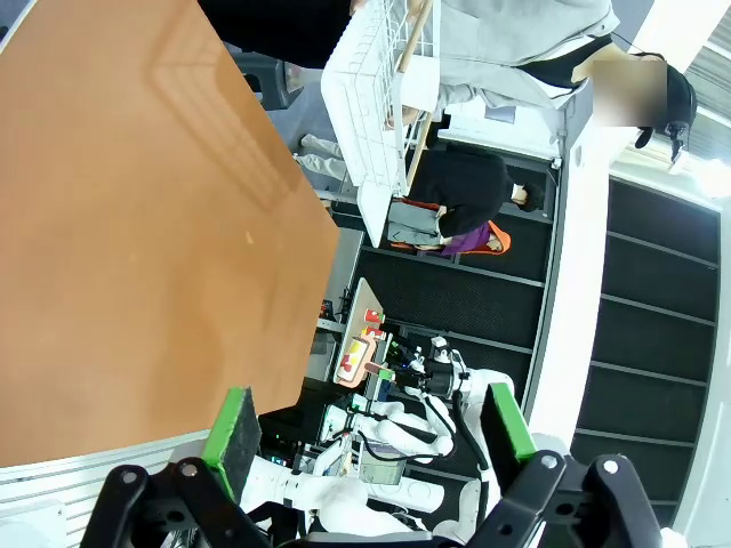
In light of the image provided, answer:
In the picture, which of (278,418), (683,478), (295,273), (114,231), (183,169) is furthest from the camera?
(683,478)

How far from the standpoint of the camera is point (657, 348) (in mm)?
3804

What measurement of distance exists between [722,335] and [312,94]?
5062 millimetres

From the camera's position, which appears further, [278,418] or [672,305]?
[672,305]

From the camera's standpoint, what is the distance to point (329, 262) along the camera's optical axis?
1341 mm

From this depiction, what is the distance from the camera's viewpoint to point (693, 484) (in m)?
3.179

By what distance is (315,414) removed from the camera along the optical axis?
199.6 centimetres

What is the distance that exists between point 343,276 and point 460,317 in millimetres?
1469

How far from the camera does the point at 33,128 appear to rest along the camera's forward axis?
267 mm

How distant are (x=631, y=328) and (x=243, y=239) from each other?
4.531m

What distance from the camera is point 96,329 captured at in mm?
409

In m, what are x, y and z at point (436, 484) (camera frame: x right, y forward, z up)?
(0.815, 4.276, -2.327)

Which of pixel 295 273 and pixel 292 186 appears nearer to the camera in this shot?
pixel 292 186

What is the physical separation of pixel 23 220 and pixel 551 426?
450.0 centimetres

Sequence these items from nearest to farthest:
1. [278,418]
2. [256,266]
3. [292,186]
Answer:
[256,266] → [292,186] → [278,418]

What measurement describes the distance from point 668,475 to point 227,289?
16.858 feet

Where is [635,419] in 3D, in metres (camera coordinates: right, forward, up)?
(2.974, 3.695, -1.534)

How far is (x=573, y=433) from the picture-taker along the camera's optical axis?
3.803 meters

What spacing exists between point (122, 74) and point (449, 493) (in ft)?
15.907

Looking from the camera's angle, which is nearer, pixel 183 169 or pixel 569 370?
pixel 183 169

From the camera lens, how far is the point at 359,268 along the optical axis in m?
4.731

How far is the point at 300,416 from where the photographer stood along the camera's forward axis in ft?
6.587

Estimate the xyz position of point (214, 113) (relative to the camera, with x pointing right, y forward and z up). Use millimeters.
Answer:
(-223, 550, 246)
